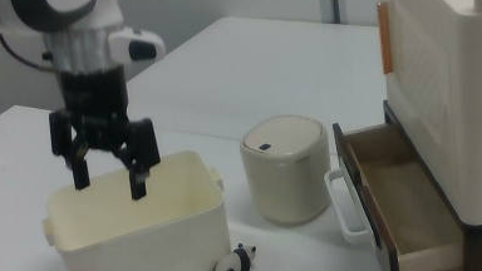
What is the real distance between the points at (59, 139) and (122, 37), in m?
0.18
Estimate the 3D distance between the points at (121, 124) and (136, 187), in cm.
8.1
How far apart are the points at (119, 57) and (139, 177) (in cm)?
15.0
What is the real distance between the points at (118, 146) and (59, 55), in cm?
13.0
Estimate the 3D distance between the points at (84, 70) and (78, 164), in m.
0.15
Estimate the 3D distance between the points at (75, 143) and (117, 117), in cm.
7.6
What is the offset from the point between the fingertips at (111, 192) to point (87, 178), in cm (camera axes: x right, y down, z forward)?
-3.7, -1.8, 2.0
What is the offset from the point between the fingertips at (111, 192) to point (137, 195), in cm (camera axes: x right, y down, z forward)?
4.1, 0.3, -2.9
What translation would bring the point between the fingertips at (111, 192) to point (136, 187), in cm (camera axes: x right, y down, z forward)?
4.0, -0.6, -3.4
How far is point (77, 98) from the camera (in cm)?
89.9
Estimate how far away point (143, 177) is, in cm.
95.1
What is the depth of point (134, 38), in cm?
89.2
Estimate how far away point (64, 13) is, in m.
0.79
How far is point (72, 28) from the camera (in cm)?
87.0
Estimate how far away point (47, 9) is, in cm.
77.5
